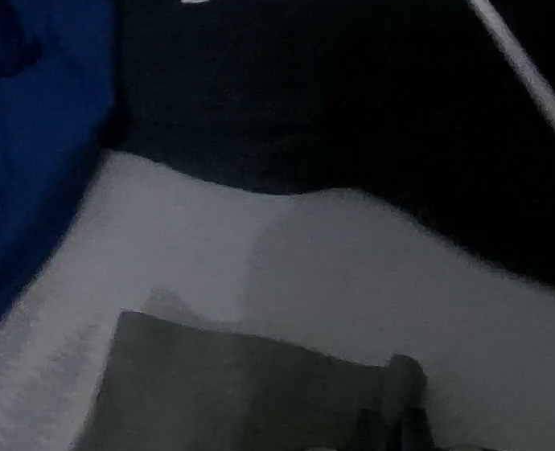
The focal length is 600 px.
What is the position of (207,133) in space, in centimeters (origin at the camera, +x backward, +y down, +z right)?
(-26.5, -4.0, -3.1)

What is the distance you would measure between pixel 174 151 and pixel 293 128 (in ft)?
0.187

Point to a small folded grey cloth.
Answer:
(228, 402)

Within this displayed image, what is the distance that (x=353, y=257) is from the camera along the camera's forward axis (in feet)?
0.649

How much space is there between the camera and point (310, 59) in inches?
9.18

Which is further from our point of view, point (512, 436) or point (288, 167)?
point (288, 167)

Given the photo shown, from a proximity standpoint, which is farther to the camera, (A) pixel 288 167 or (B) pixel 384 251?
(A) pixel 288 167

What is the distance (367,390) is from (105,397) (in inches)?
3.09

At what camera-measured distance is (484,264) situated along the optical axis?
0.603ft

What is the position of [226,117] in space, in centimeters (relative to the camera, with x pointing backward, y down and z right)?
(-26.2, -4.7, -2.3)

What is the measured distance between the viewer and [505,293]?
0.173 m

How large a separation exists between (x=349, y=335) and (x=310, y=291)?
0.022 metres

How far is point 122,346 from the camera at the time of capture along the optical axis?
0.608 ft

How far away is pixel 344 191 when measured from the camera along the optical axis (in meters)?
0.223

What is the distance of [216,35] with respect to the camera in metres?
0.263

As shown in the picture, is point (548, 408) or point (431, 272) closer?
point (548, 408)

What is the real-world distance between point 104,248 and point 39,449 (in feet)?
0.281

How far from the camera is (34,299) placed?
215 millimetres
